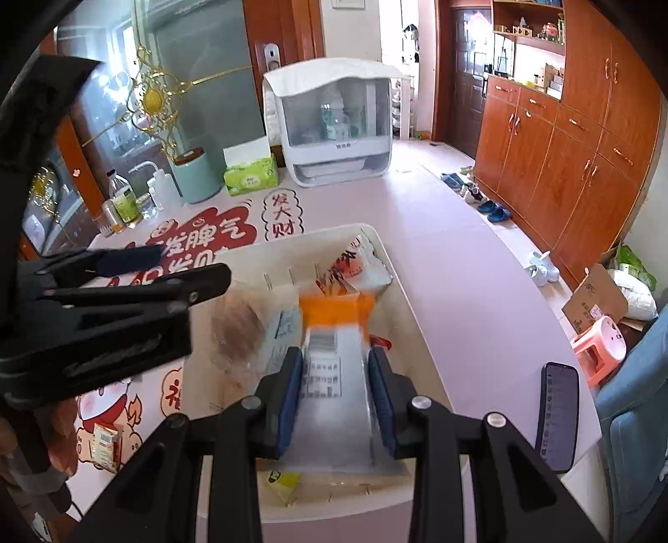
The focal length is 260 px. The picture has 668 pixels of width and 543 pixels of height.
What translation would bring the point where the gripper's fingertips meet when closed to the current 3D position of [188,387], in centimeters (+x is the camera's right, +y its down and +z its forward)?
(-14.9, 6.5, 8.4)

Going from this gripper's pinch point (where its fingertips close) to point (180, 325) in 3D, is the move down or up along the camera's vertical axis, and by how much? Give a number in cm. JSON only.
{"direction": "up", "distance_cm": 2.3}

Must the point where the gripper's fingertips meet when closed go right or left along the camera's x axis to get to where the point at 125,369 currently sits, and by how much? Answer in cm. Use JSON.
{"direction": "left", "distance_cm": 6.9}

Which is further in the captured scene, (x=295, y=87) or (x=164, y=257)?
(x=164, y=257)

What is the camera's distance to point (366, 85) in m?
0.409

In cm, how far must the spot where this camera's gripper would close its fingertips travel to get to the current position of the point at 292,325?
16.6

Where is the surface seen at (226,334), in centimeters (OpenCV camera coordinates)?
(-13.6, 5.9, 29.7)

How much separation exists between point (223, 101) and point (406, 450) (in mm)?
783

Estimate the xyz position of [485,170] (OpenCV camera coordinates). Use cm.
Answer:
(125.9, -97.8, 169.6)

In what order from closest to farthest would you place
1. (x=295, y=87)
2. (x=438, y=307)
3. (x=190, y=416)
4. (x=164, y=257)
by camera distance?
(x=190, y=416) < (x=438, y=307) < (x=295, y=87) < (x=164, y=257)

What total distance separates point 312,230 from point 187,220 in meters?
0.340

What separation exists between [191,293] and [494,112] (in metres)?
2.226

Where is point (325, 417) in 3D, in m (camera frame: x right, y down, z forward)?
(-0.004, 0.051, 0.091)

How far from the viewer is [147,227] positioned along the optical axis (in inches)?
22.10

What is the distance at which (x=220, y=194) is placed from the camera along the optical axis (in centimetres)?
61.2

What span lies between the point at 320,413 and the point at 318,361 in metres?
0.027

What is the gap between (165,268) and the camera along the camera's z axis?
444 millimetres

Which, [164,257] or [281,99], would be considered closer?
[281,99]

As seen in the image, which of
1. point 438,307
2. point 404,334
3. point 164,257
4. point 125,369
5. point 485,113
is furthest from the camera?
point 485,113

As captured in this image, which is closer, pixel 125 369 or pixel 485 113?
pixel 125 369

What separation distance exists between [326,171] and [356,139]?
0.105 meters

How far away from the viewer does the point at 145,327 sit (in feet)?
0.217

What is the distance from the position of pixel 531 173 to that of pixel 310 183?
1663 millimetres

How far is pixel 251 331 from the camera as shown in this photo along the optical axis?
0.305 m

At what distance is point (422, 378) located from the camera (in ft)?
0.738

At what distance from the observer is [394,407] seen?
78 mm

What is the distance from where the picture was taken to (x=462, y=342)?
12.05 inches
